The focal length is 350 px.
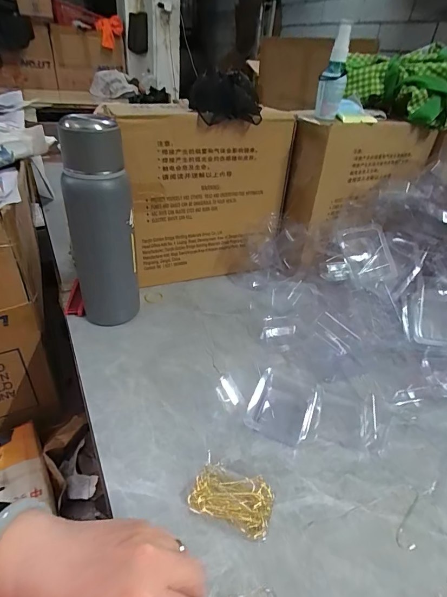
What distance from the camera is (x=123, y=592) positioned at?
20.3 cm

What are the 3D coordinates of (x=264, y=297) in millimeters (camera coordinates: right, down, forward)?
(75, -2, 625)

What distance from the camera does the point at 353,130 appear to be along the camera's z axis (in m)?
0.528

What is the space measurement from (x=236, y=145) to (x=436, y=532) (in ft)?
1.718

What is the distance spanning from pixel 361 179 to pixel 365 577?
0.554 metres

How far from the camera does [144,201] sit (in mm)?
524

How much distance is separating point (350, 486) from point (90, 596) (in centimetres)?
25.2

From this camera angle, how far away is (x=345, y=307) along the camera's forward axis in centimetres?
52.9

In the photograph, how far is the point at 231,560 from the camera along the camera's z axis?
28.9cm

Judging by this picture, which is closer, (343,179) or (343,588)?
(343,588)

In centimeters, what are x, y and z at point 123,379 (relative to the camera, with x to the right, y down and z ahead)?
(-12.8, 10.3, 44.2)

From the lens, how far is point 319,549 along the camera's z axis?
0.989ft

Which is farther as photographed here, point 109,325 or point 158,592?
point 109,325

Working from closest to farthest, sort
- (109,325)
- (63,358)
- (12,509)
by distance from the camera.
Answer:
(12,509)
(109,325)
(63,358)

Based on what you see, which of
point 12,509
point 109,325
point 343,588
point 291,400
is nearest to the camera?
point 12,509

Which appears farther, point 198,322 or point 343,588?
point 198,322

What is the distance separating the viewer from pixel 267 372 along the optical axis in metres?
0.441

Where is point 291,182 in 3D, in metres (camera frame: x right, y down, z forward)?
(0.118, -0.200, 0.601)

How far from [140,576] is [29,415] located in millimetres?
593

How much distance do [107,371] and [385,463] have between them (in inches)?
13.42

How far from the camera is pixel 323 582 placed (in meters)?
0.282

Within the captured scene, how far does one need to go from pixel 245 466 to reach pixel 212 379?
119 mm

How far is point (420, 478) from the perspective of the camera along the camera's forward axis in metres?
0.360
